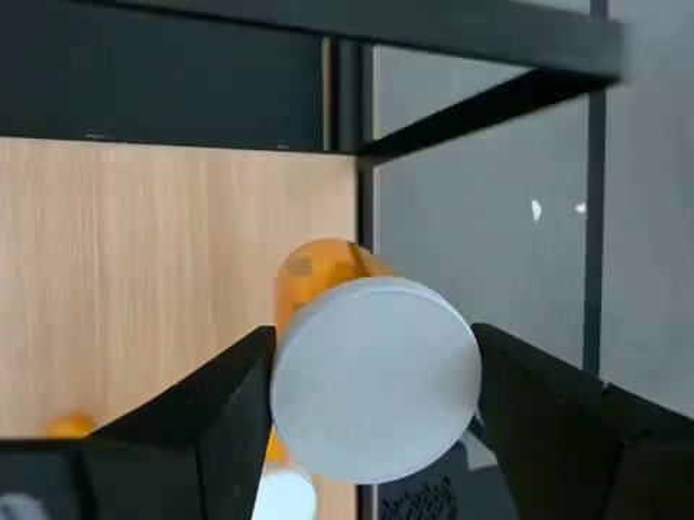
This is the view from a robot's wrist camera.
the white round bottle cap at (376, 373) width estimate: 4.2 cm
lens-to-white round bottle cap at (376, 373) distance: 9.4 cm
